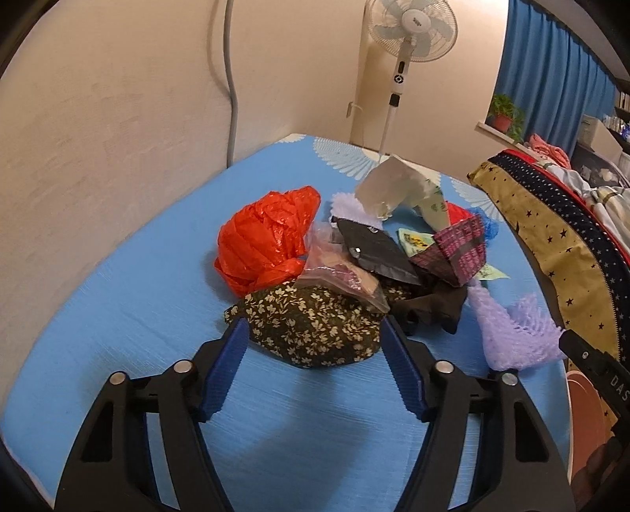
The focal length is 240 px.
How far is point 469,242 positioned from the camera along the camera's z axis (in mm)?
190

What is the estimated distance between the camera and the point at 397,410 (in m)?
0.124

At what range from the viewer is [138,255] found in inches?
6.93

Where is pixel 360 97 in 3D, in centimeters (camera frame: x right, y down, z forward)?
(26.3, -94.4, 119.2)

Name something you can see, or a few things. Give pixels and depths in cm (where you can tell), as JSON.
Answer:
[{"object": "clear bag", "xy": [338, 276]}, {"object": "blue-covered table", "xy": [118, 315], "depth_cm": 13.4}, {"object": "black pouch", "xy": [374, 248], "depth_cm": 18.0}, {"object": "pink-patterned wrapper", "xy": [460, 252], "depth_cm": 18.4}, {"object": "purple foam net", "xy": [512, 335]}, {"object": "crumpled orange-red plastic bag", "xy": [263, 240], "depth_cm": 15.3}]

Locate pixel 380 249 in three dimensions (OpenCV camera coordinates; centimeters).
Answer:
(5.0, -0.6, 18.3)

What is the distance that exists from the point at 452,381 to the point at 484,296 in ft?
0.417

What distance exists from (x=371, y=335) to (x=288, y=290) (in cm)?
6.0

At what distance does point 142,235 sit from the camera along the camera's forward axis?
0.633 ft

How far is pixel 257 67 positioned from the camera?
269mm

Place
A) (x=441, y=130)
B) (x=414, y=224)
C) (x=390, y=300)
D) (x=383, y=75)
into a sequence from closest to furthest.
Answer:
(x=390, y=300)
(x=414, y=224)
(x=383, y=75)
(x=441, y=130)

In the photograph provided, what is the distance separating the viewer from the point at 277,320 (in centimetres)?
13.5

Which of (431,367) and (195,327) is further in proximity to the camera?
(195,327)

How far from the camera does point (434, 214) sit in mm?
265

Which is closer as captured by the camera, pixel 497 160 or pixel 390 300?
pixel 390 300

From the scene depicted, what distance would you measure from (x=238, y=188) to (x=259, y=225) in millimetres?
149

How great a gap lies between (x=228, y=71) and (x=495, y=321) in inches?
14.07

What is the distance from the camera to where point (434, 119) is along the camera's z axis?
3.739 ft
